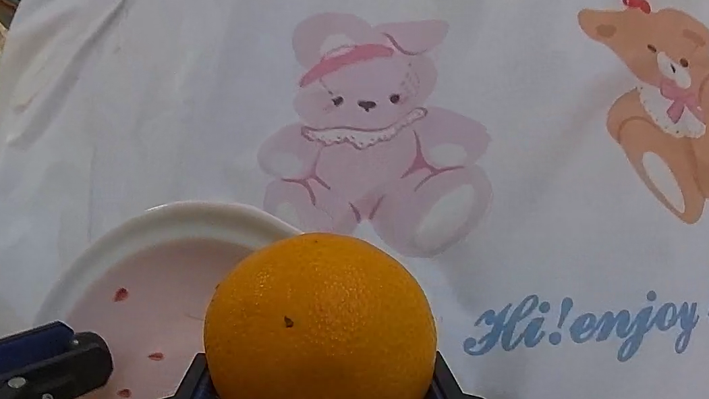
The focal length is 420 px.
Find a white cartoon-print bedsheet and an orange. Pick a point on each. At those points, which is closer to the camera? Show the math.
White cartoon-print bedsheet: at (569, 69), depth ≈ 15.6 cm
Orange: at (318, 329), depth ≈ 9.5 cm
Compare the depths: 9.5 < 15.6
Closer to the camera: orange
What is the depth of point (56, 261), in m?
0.218
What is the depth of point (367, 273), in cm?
10.4
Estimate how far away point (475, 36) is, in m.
0.182
